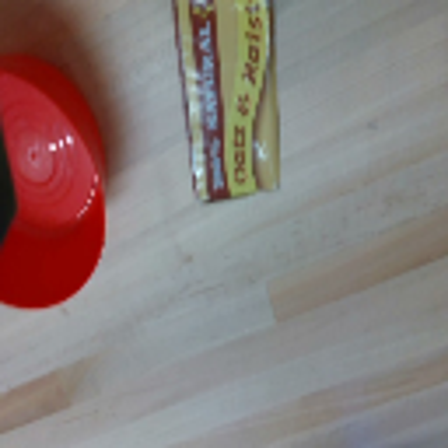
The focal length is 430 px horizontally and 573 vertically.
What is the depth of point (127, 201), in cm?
31.7
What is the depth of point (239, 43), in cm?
16.1
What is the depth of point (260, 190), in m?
0.180
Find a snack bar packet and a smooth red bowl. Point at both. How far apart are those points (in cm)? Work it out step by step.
Snack bar packet: pixel (232, 99), depth ≈ 16.8 cm
Smooth red bowl: pixel (43, 187), depth ≈ 31.0 cm
Difference in the image plane ≈ 13.3 cm
Depth difference = 31.0 - 16.8 = 14.2 cm
Straight-line distance = sqrt(difference in the image plane^2 + depth difference^2) = sqrt(13.3^2 + 14.2^2) = 19.5 cm
